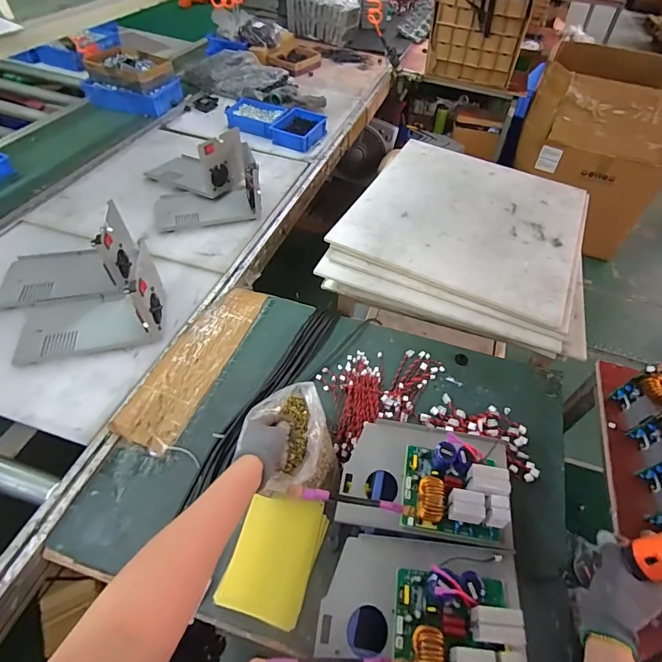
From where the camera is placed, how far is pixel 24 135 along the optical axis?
146.7 centimetres

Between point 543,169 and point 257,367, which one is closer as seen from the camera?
point 257,367

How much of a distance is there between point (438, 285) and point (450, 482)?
1.454 ft

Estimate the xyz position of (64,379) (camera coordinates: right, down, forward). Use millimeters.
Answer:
(-526, 89, 906)

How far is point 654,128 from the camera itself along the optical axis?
1.598m

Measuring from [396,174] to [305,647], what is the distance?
1055 millimetres

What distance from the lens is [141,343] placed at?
95.3 cm

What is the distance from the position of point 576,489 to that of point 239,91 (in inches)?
75.16

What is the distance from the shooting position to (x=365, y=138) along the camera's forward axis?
83.64 inches

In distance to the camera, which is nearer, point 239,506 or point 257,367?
point 239,506

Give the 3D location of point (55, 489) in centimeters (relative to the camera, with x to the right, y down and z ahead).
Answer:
(-45.1, 25.5, 77.6)

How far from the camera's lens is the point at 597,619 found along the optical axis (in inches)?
18.52

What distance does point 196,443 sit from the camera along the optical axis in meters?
0.830

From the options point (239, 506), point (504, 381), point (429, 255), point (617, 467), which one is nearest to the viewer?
point (239, 506)

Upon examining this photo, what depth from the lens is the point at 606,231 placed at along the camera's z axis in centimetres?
205.1

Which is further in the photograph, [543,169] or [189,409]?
[543,169]

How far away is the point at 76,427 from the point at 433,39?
2.109 meters

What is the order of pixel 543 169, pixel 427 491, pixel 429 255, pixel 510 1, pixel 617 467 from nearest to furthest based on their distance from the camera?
pixel 427 491 < pixel 617 467 < pixel 429 255 < pixel 510 1 < pixel 543 169

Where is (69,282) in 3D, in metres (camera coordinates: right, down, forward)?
(-0.616, -0.127, 1.047)

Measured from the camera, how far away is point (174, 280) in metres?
1.060

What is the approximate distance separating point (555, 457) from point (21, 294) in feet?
3.976

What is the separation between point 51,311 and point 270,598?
2.498 ft

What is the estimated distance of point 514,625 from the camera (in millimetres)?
525
